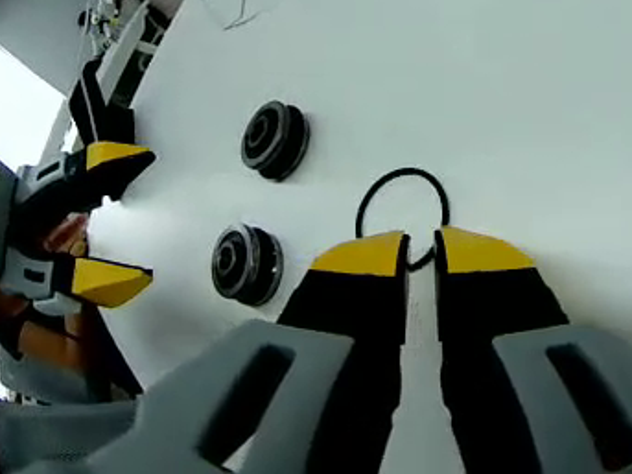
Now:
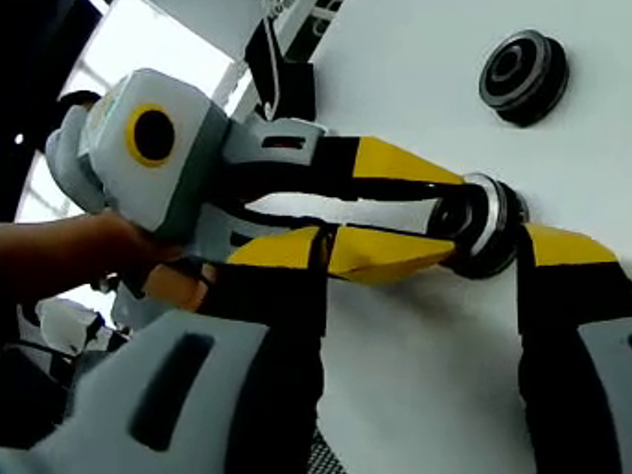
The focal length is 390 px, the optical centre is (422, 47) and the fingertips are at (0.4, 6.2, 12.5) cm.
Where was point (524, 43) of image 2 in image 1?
[270, 113]
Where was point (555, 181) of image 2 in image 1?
[296, 227]
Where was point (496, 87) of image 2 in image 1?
[250, 151]
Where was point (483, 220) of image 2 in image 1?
[243, 260]
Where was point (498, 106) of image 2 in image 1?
[252, 166]
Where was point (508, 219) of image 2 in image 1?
[261, 258]
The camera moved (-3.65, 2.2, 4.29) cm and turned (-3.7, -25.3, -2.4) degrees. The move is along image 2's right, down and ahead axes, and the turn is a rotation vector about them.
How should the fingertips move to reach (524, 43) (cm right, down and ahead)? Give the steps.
Same point in image 1: (270, 113)
Lens distortion: too large to triangulate
Depth by eye ≈ 17.6 cm
Right of the camera = (x - centre x) * depth / focal length = (524 - 422) * 17.6 / 390 = 4.6 cm
Down from the camera = (y - centre y) * depth / focal length = (43 - 47) * 17.6 / 390 = -0.2 cm
From the fingertips = (right, down, depth) - fingertips = (4.6, -0.2, 17.6) - (0.4, 6.2, 12.5) = (4.2, -6.4, 5.1) cm
Between the fingers? no
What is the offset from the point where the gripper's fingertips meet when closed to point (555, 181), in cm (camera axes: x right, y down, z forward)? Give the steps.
Same point in image 1: (296, 227)
Lens distortion: too large to triangulate
Depth by eye ≈ 13.9 cm
Right of the camera ≈ 5.2 cm
Down from the camera ≈ 5.2 cm
From the fingertips = (right, down, depth) - fingertips = (5.2, 5.2, 13.9) - (0.4, 6.2, 12.5) = (4.8, -1.0, 1.4) cm
Between the fingers? maybe
